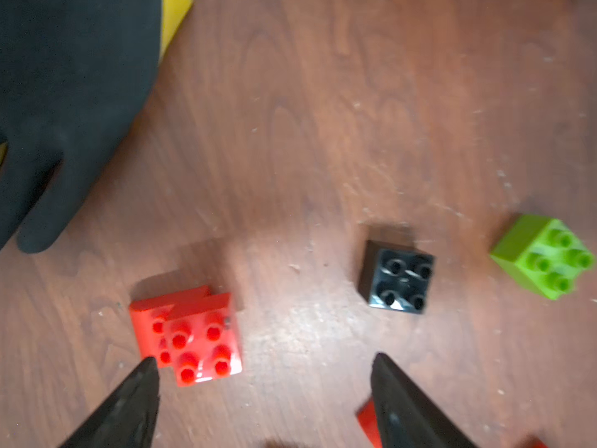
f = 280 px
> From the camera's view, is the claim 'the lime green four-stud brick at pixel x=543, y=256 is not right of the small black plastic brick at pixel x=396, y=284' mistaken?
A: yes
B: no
A
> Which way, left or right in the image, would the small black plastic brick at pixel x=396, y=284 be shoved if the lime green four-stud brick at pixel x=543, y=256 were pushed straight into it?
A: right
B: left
B
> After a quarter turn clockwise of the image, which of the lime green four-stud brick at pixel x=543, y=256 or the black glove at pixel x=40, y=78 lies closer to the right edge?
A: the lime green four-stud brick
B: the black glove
B
